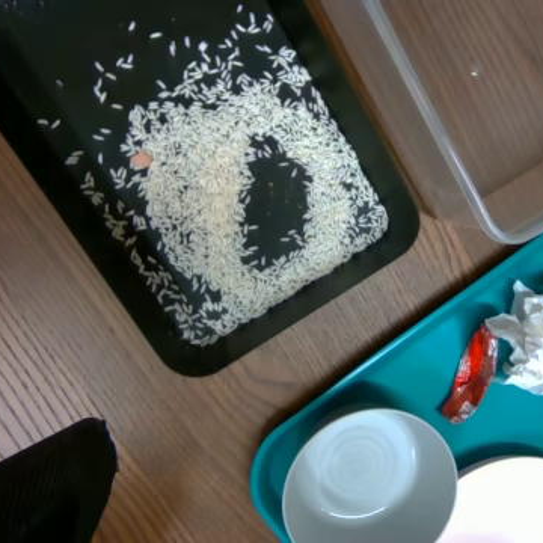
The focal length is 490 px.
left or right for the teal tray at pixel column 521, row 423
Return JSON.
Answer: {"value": "right"}
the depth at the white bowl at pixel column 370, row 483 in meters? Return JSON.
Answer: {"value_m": 0.371}
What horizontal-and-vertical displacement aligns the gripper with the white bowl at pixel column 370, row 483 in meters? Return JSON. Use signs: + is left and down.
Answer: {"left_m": -0.018, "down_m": 0.235}
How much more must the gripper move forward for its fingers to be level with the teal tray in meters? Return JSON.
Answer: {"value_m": 0.232}
